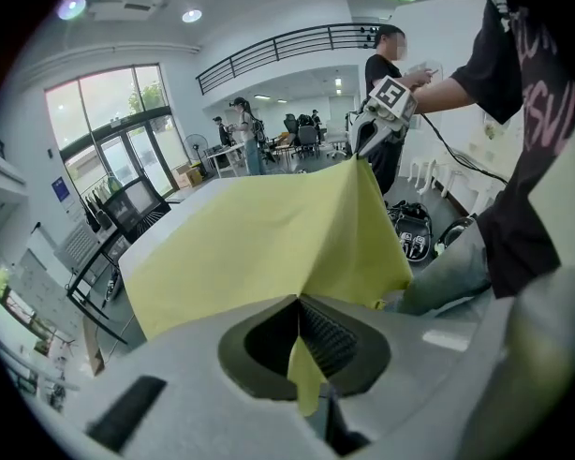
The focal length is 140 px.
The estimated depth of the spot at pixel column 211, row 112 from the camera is 4.05 m.
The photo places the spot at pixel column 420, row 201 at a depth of 1.38 m.
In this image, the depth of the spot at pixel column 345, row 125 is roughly 2.95 m.
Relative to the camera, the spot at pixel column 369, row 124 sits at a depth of 0.26 m.
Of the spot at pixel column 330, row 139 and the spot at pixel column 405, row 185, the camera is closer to the spot at pixel column 405, row 185.
